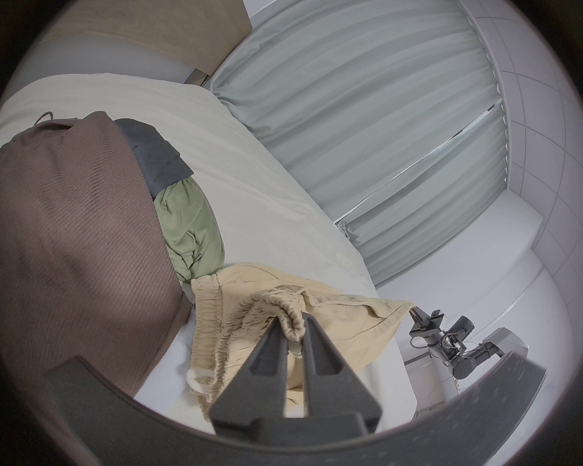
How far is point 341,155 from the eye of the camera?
3.336 feet

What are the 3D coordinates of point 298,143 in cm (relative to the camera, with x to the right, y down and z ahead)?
(5.0, -60.3, 97.0)

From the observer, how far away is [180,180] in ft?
0.584

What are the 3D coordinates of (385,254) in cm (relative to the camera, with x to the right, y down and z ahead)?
(107.5, 24.4, 162.8)

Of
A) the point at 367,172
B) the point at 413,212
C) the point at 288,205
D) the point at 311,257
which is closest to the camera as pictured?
the point at 311,257

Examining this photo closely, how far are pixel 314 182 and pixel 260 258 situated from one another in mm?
990

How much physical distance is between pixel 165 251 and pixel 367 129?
4.045 feet

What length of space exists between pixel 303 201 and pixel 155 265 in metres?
0.823

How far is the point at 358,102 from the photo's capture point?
77.8cm

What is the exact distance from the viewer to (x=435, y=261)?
5.190 feet

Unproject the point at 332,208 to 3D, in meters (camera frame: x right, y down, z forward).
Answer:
(0.348, -0.213, 1.299)

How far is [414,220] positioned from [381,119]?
1.058 meters

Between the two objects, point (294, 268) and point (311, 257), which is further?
point (311, 257)

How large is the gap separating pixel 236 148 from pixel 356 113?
0.847m

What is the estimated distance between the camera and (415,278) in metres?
1.679

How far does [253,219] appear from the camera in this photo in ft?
1.155

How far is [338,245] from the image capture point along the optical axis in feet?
3.080

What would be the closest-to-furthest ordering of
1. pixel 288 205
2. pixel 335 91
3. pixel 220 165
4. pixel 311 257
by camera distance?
pixel 220 165
pixel 311 257
pixel 288 205
pixel 335 91

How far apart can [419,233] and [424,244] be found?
0.838 feet

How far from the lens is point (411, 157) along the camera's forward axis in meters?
0.992

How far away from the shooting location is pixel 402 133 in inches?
34.65

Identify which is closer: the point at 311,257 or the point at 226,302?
the point at 226,302
